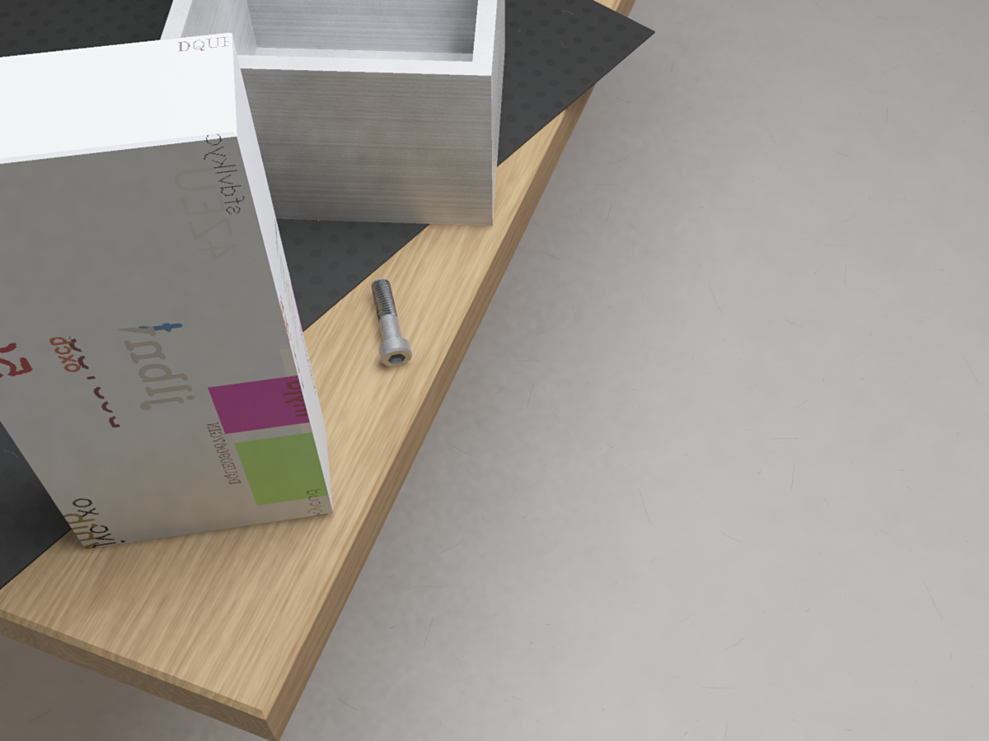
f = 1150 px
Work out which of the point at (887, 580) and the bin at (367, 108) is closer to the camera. the bin at (367, 108)
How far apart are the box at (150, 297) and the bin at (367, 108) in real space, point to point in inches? 6.5 in
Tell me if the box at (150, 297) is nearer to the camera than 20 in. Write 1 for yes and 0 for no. 1
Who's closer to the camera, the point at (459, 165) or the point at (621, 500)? the point at (459, 165)
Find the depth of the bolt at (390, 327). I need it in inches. 17.7 in
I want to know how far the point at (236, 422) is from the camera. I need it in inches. 14.0 in
